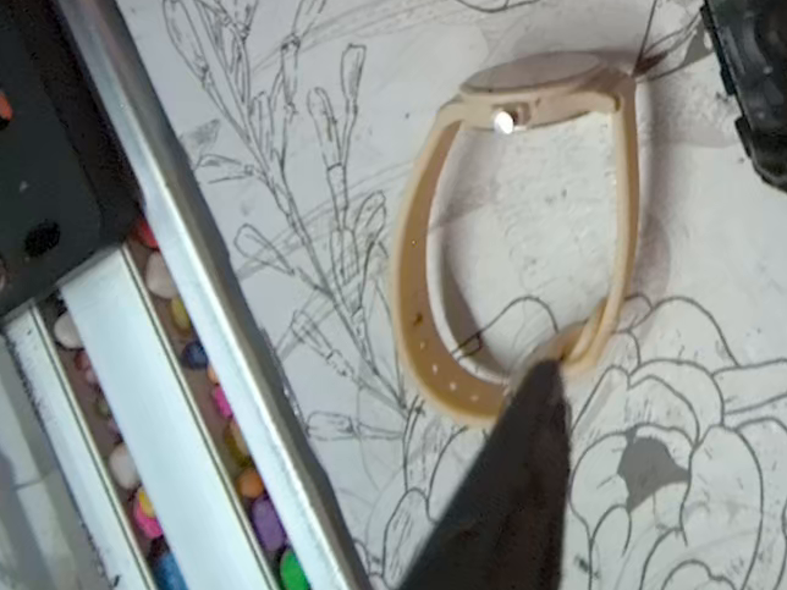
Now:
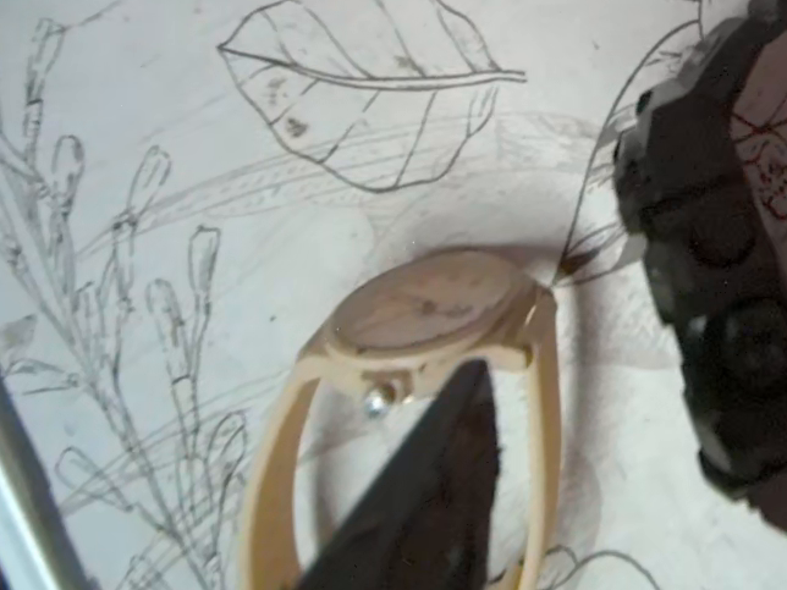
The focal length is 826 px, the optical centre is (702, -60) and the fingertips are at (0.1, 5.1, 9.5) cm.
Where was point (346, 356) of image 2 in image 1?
[478, 96]
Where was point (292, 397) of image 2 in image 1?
[428, 157]
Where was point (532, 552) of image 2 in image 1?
[614, 298]
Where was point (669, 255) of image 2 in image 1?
out of view
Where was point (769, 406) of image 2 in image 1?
out of view
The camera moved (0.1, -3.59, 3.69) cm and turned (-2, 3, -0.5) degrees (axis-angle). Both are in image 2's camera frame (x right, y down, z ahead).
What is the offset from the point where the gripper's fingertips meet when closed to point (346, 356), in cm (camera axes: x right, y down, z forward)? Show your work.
Same point in image 1: (478, 96)
Lens distortion: small
Without the rotation = (478, 96) rotated by (2, -3, 0.5) degrees = (431, 66)
Parallax in y = 66 - 356 = -290 px
Pixels from centre = 66 - (-60) = 126 px
Depth = (focal length × move down - pixels from centre × move ahead) / parallax = (826 × (-3.59) - 126 × 3.69) / (-290) = (-2965.34 - 464.94) / (-290) = -3430.28 / (-290) = 11.8 cm
Right of the camera ≈ -5.1 cm
Down from the camera ≈ 5.6 cm
Offset = (right, down, depth) - fingertips = (-5.1, 5.6, 11.8) - (0.1, 5.1, 9.5) = (-5.2, 0.5, 2.3) cm
Between the fingers? no
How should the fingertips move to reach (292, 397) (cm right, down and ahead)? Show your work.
Same point in image 1: (428, 157)
Lens distortion: small
Without the rotation = (428, 157) rotated by (2, -3, 0.5) degrees = (380, 128)
Parallax in y = 128 - 397 = -269 px
Pixels from centre = 128 - (-60) = 188 px
Depth = (focal length × move down - pixels from centre × move ahead) / parallax = (826 × (-3.59) - 188 × 3.69) / (-269) = (-2965.34 - 693.72) / (-269) = -3659.06 / (-269) = 13.6 cm
Right of the camera ≈ -6.8 cm
Down from the camera ≈ 7.0 cm
Offset = (right, down, depth) - fingertips = (-6.8, 7.0, 13.6) - (0.1, 5.1, 9.5) = (-6.9, 1.9, 4.1) cm
Between the fingers? no
